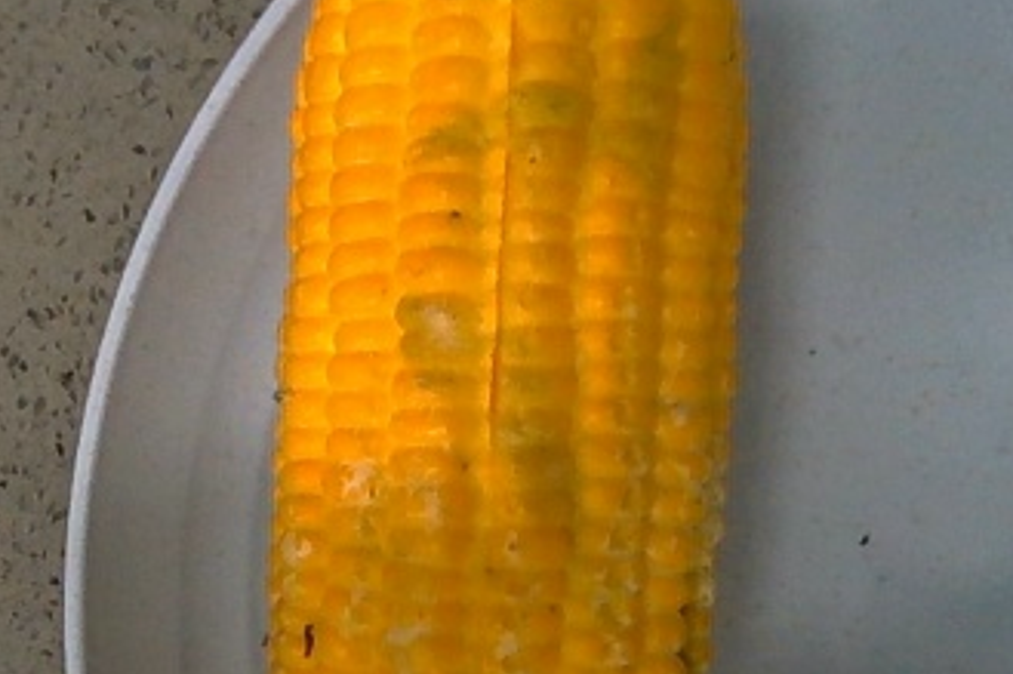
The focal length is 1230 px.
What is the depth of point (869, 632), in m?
0.145
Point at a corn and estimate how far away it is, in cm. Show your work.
Location: (509, 330)
Edges: (274, 511), (717, 531)
Apparent size = sqrt((717 - 274)^2 + (531 - 511)^2) = 443 px
True size: about 4.6 cm
Depth = focal length * true size / apparent size = 1230 * 4.6 / 443 = 12.8 cm
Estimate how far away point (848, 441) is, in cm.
14.7
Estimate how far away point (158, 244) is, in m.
0.151
